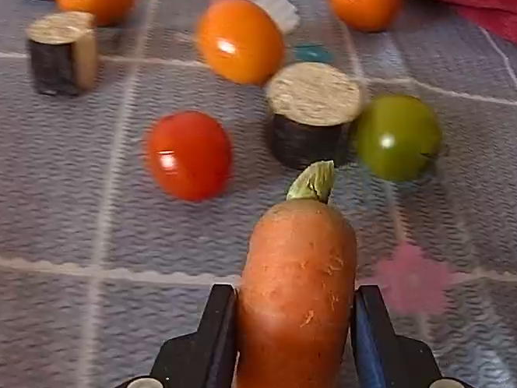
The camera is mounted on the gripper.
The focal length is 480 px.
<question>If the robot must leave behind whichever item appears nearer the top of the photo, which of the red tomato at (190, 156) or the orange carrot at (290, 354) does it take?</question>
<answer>the orange carrot</answer>
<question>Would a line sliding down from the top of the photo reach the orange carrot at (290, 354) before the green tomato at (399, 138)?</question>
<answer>no</answer>
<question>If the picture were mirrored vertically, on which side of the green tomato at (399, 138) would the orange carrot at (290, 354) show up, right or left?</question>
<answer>left</answer>
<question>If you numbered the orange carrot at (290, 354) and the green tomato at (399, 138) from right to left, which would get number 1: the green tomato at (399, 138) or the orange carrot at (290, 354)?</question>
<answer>the green tomato</answer>
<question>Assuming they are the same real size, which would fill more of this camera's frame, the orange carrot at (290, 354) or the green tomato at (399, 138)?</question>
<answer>the orange carrot</answer>
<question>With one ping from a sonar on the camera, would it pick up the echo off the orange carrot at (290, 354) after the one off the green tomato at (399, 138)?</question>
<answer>no</answer>
